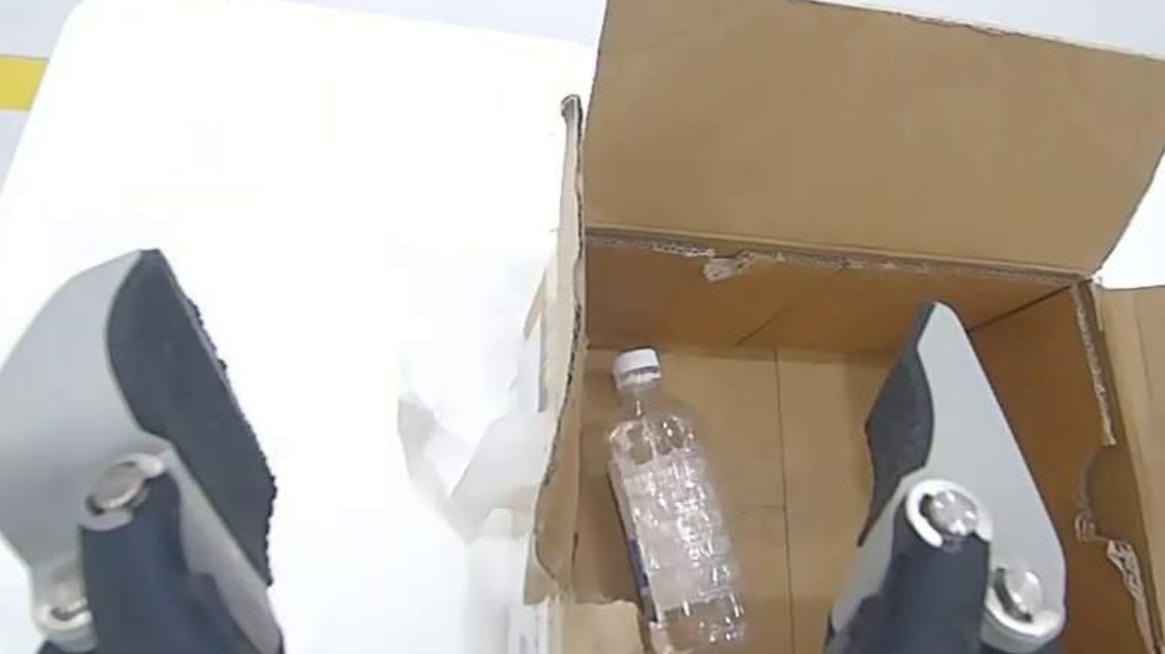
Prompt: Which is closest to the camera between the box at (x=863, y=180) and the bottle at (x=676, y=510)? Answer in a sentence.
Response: Of the box at (x=863, y=180) and the bottle at (x=676, y=510), the camera is closer to the box.

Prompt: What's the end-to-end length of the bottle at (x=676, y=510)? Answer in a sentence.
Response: At full length, the bottle at (x=676, y=510) measures close to 17.5 centimeters.

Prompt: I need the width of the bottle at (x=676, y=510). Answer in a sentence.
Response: The bottle at (x=676, y=510) is approximately 6.2 centimeters in width.

